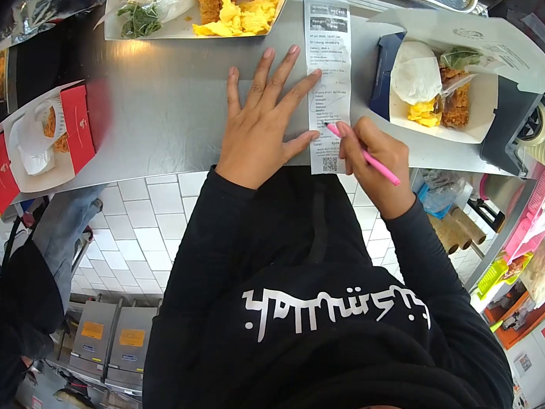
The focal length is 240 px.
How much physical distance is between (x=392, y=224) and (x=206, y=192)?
9.30 inches

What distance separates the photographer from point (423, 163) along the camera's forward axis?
33.1cm

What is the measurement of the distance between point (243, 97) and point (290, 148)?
87 millimetres

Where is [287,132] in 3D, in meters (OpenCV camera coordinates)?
(0.018, -0.094, 0.300)

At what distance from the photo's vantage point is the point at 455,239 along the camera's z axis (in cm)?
109.8

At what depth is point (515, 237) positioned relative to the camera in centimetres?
50.5

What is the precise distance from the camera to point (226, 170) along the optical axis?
25.2 cm

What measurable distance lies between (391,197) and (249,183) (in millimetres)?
157

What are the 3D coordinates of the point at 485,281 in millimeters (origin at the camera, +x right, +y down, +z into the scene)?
(819, 296, 619)

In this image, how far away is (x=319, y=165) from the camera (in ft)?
1.073

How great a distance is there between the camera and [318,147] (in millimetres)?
313

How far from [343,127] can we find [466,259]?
2.851 m

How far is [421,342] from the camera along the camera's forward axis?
170mm

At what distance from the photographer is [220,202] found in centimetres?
26.3

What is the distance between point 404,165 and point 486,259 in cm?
86.0

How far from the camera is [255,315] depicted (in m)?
0.217

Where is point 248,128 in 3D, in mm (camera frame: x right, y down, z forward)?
(-29, -83, 255)
